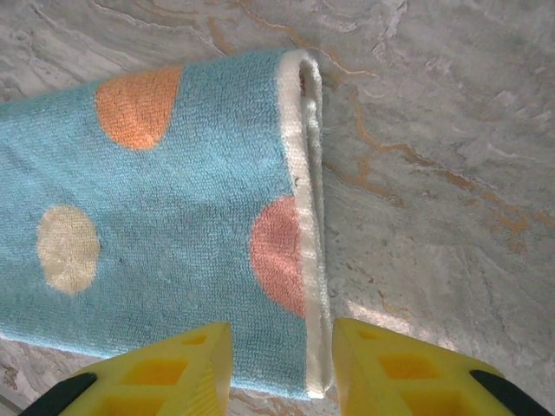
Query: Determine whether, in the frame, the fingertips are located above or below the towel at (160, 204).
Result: below
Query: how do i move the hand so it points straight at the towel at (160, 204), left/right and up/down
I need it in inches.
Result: left: 1.9 inches; up: 0.6 inches
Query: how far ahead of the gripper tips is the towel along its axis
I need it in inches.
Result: ~2.3 inches
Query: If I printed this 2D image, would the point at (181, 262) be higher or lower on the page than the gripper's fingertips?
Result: higher
